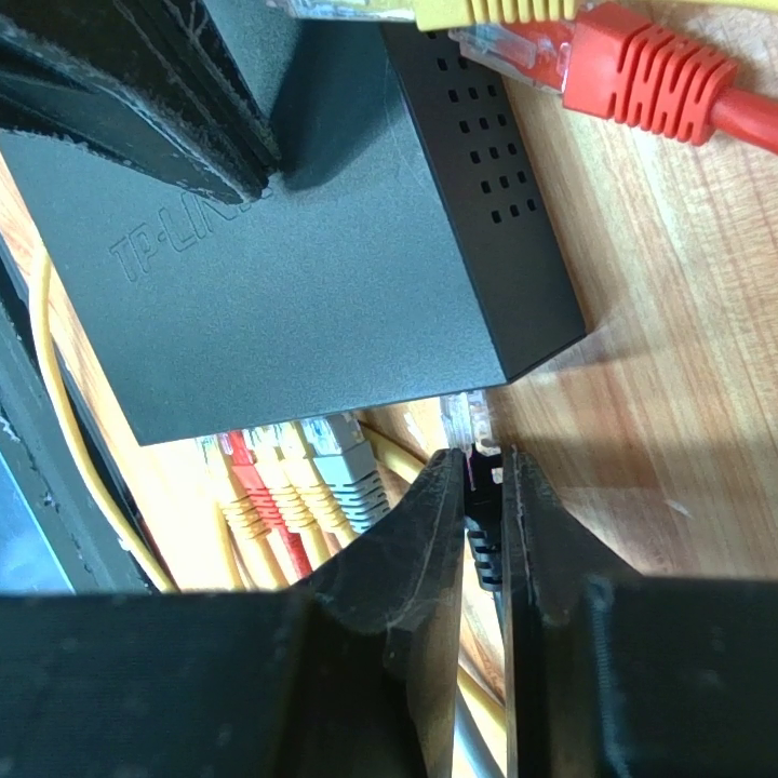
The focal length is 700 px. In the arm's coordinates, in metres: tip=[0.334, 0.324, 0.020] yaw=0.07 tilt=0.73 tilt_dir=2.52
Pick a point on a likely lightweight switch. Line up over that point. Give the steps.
Likely lightweight switch: at (319, 276)
Spot straight below the gripper: (497, 453)
Offset right in the picture ≈ -0.025 m
Offset up in the picture ≈ 0.042 m
Picture right, in the arm's axes = (cos(yaw), sin(yaw)) = (cos(0.07), sin(0.07)) = (0.998, 0.070)
Picture up, in the arm's axes = (-sin(yaw), cos(yaw)) = (-0.070, 0.998)
Move = offset right · picture right + offset up · picture up = -0.025 · (0.998, 0.070) + 0.042 · (-0.070, 0.998) = (-0.028, 0.040) m
Target = tip + move = (0.334, 0.324) + (-0.028, 0.040) = (0.306, 0.364) m
Distance to move = √((-0.028)² + 0.040²) = 0.049 m
Lined up before the move (within 0.02 m)? 0.049 ≥ 0.02, so no
